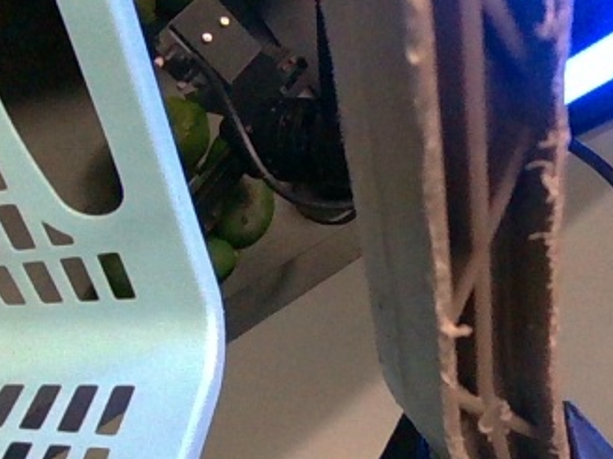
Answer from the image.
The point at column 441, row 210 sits 6.2 cm from the camera.
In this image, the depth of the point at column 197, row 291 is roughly 26.9 cm.
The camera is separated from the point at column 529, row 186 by 6.4 cm.
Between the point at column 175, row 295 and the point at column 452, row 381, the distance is 21.5 cm.
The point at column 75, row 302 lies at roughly 28.4 cm from the camera.
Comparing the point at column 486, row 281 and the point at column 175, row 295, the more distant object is the point at column 175, row 295.
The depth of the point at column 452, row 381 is 6.6 cm.
